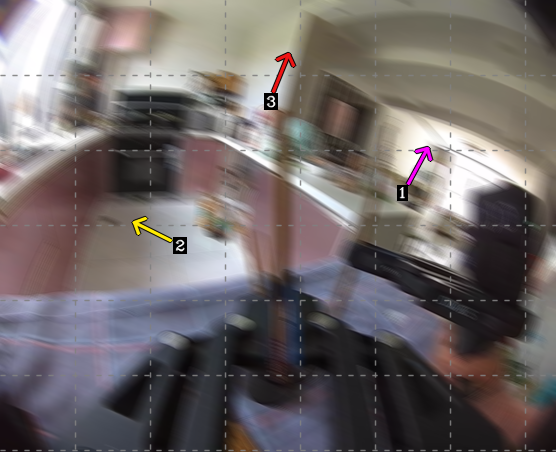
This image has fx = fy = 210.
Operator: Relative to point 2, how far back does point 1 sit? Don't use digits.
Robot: Three hundred forty-eight centimetres.
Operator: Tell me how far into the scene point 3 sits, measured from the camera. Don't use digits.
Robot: One hundred forty-eight centimetres.
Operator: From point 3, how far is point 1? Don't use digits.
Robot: Five hundred eighty-five centimetres.
